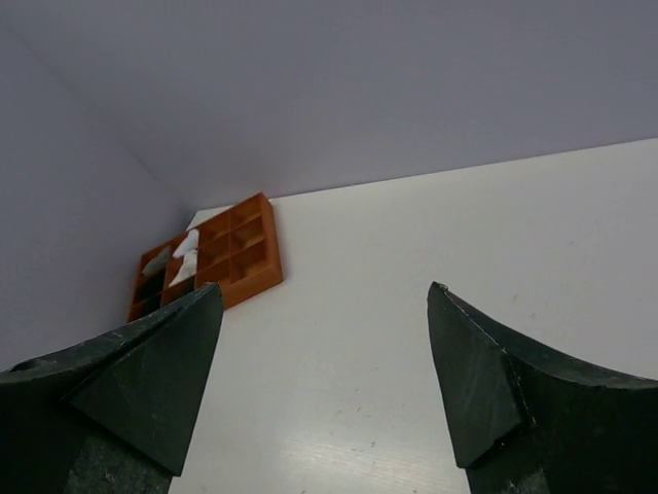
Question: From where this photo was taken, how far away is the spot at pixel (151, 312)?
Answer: Looks like 83.7 centimetres.

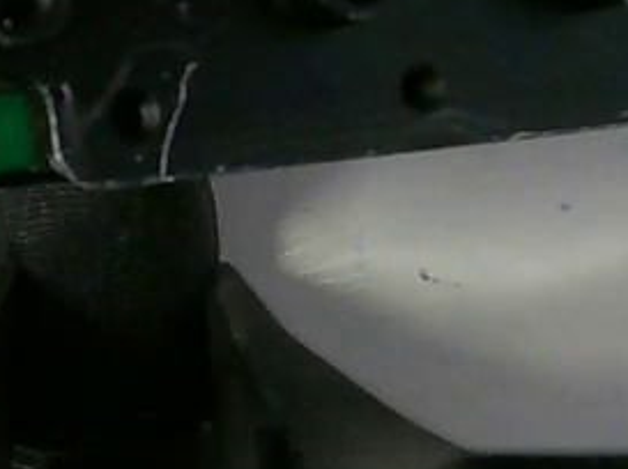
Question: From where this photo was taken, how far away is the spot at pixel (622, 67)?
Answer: Looks like 10.9 centimetres.

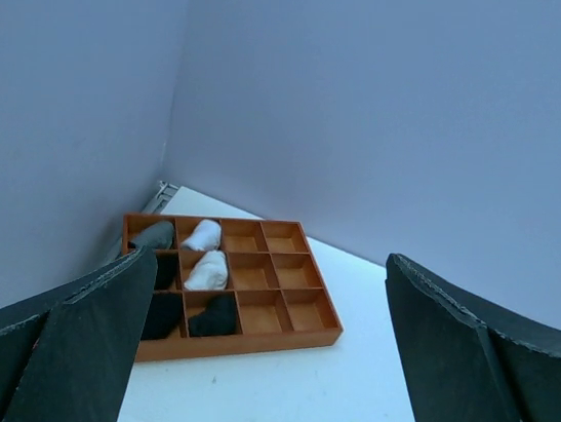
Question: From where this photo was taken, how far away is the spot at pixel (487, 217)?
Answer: Looks like 77.4 centimetres.

